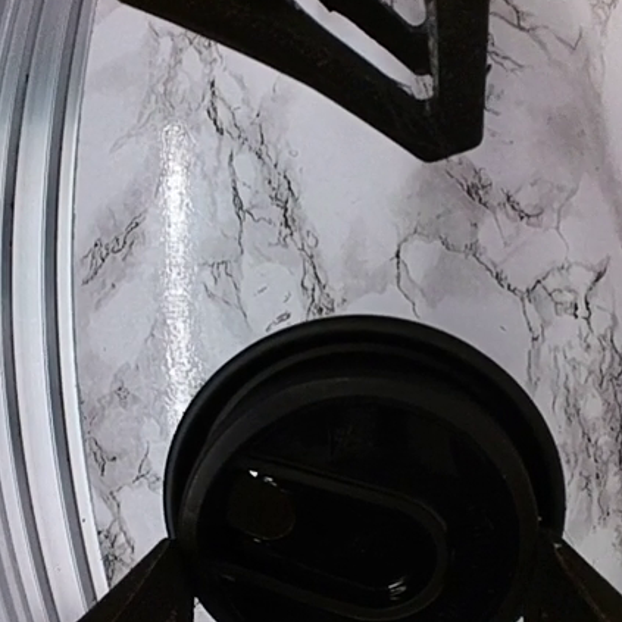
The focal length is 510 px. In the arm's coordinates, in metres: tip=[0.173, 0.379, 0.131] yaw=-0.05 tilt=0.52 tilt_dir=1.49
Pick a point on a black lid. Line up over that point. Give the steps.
Black lid: at (362, 474)
Going straight down, the gripper lands at: (358, 567)
Gap right in the picture ≈ 0.001 m
Gap up in the picture ≈ 0.021 m
Picture right, in the arm's axes = (cos(yaw), sin(yaw)) = (cos(-0.05), sin(-0.05)) = (0.999, -0.050)
Picture up, in the arm's axes = (-sin(yaw), cos(yaw)) = (0.050, 0.999)
Move = gap right * picture right + gap up * picture up = 0.001 * (0.999, -0.050) + 0.021 * (0.050, 0.999) = (0.002, 0.021) m
Goal = tip + move = (0.173, 0.379) + (0.002, 0.021) = (0.175, 0.400) m
Distance to move = sqrt(0.002^2 + 0.021^2) = 0.021 m
Lined up to begin with (within 0.02 m)? 0.021 >= 0.02, so no
